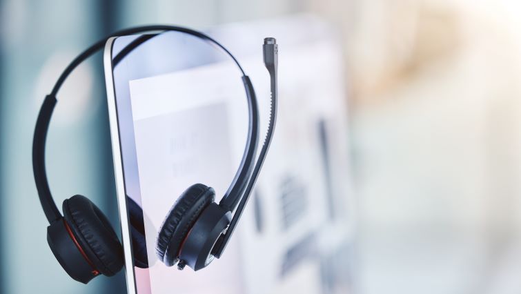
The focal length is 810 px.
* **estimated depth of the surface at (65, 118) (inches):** 31.0
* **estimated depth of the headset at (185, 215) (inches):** 22.4
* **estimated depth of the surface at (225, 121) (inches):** 28.6
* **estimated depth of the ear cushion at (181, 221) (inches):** 22.3
